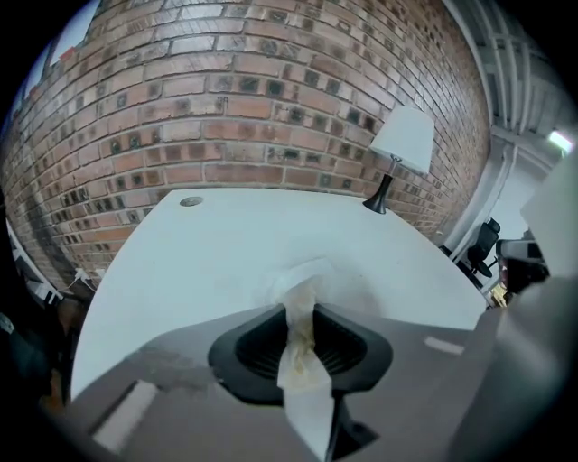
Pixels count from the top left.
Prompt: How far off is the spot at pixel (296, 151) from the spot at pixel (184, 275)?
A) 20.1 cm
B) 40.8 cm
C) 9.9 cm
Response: B

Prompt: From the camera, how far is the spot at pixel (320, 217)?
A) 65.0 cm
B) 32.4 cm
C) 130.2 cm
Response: B

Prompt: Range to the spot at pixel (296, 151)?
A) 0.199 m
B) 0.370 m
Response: B

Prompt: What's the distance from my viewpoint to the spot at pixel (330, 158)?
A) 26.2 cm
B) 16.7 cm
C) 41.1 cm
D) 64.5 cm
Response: C

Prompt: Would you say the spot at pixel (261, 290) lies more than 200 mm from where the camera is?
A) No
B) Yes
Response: A

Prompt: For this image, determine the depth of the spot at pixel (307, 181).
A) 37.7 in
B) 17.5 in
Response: B

